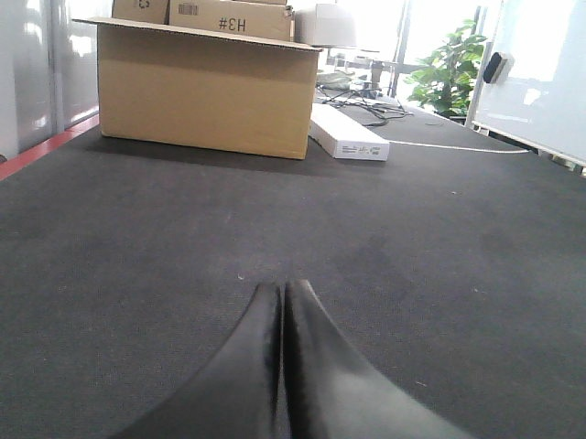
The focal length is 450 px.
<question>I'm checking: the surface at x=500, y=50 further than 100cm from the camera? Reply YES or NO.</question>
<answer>YES</answer>
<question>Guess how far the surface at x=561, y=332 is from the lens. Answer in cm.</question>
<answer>~46.6cm</answer>
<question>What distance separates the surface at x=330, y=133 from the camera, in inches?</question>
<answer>~43.3in</answer>
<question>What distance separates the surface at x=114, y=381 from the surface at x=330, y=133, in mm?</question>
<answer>~858mm</answer>
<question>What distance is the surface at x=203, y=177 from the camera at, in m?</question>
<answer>~0.805m</answer>
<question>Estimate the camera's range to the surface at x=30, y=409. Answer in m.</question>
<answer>~0.297m</answer>
